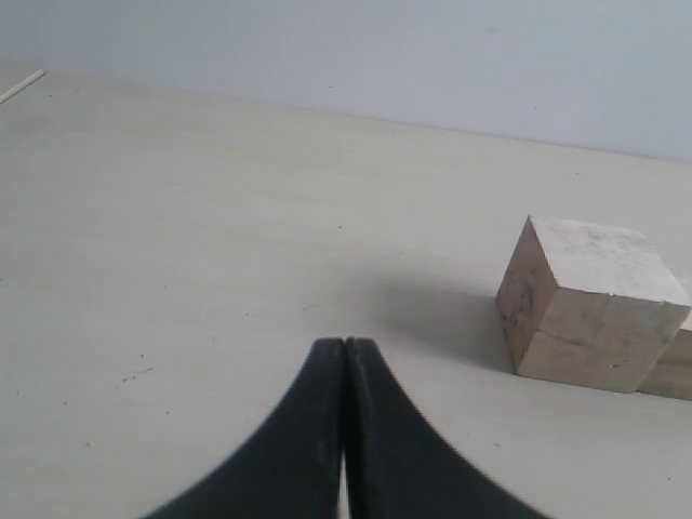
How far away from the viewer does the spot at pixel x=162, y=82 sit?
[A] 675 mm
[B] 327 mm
[A]
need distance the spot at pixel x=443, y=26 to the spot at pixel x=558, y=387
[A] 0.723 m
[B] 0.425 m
[B]
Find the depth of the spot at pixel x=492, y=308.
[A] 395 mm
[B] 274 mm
[A]
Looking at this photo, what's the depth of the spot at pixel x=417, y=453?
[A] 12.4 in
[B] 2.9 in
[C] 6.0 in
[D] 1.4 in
[B]
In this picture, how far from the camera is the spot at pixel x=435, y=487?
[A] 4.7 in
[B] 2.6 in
[B]
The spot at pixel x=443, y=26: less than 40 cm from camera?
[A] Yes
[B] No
[B]
